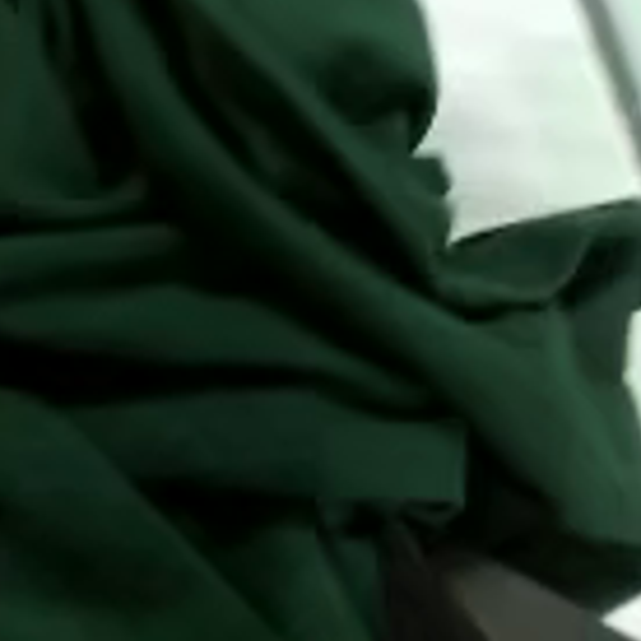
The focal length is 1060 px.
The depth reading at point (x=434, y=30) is 28.1 centimeters.
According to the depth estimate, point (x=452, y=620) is 16.2 centimeters from the camera.
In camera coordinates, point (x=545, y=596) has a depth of 15.8 centimeters.
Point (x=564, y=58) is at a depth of 28.7 centimeters.
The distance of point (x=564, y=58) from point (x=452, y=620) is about 17.3 centimeters.
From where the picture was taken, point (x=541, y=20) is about 28.7 centimeters away.
